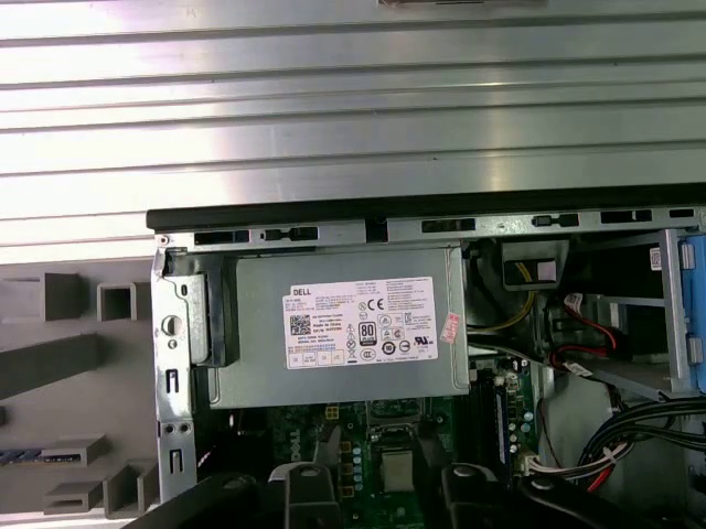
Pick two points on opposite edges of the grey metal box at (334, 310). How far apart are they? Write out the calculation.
Actual size ≈ 7.6 cm
Opposite edges: (331, 253), (340, 401)
Apparent size = √((340 − 331)² + (401 − 253)²) = 148 px
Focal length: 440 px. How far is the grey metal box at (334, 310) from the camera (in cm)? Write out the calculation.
Depth = focal length × actual size / apparent size = 440 × 7.6 / 148 = 22.6 cm
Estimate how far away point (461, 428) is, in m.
0.36
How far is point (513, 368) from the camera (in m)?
0.36
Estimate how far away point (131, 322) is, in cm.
37.2
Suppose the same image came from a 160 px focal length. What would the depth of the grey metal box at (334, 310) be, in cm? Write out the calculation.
Depth = focal length × actual size / apparent size = 160 × 7.6 / 148 = 8.2 cm
